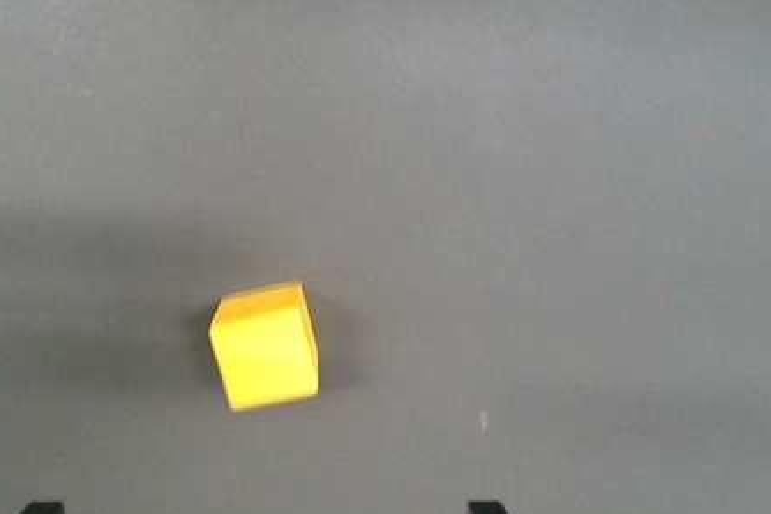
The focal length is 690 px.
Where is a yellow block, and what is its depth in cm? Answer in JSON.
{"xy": [263, 341], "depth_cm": 36.2}
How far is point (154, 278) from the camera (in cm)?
40.6
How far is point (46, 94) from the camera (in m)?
0.376
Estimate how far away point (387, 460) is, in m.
0.439
